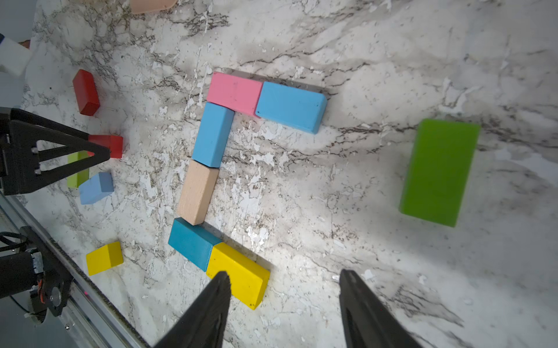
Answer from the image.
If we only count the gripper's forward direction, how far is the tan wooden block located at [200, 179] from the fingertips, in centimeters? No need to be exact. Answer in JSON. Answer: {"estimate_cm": 11}
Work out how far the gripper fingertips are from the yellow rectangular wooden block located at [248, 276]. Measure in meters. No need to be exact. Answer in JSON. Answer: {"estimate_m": 0.09}
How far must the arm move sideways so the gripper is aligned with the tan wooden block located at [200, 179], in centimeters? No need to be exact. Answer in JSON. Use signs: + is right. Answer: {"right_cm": -8}
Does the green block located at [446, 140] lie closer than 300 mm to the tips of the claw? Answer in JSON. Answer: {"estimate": true}
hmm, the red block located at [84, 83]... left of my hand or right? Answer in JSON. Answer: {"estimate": "left"}
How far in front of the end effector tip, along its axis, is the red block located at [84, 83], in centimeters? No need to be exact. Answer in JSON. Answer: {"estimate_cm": 26}
